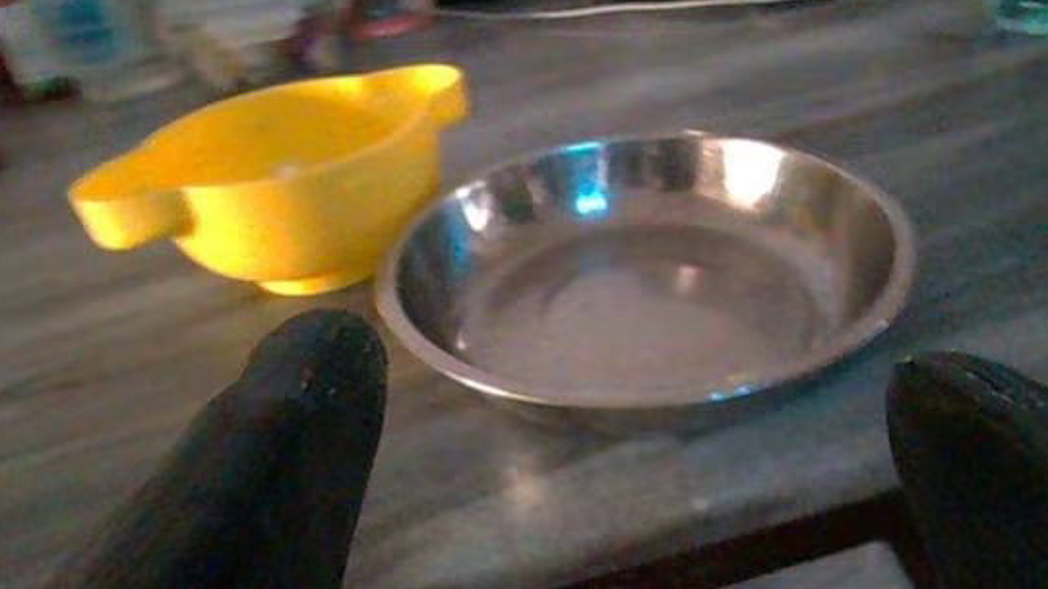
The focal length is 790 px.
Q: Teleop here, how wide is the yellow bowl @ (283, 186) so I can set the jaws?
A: Maybe 11.5cm.
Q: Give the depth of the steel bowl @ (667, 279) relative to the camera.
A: Maybe 27.0cm.
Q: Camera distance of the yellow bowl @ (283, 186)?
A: About 24.4cm.
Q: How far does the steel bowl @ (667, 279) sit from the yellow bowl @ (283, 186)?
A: Looks like 12.7cm.
